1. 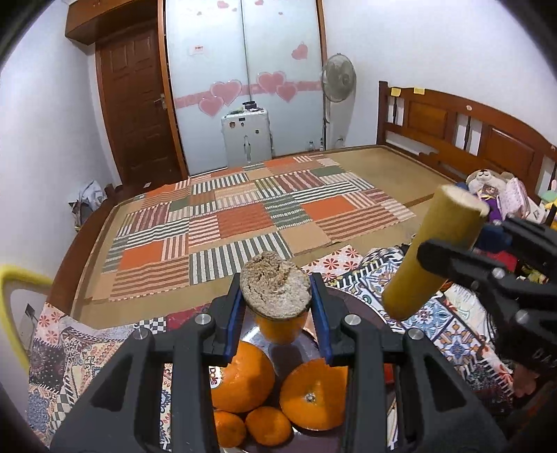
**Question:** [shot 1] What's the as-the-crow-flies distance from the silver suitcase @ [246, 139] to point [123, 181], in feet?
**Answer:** 5.9 ft

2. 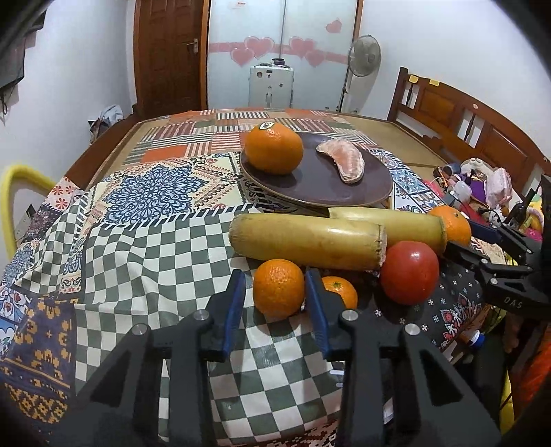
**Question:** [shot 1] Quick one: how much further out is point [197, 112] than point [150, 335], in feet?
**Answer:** 5.1 ft

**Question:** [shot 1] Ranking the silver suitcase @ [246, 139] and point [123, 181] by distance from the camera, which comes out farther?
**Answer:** point [123, 181]

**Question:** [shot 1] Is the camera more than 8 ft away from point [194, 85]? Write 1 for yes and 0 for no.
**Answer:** 0

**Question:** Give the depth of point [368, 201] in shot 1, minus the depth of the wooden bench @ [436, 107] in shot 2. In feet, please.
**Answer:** -0.6 ft

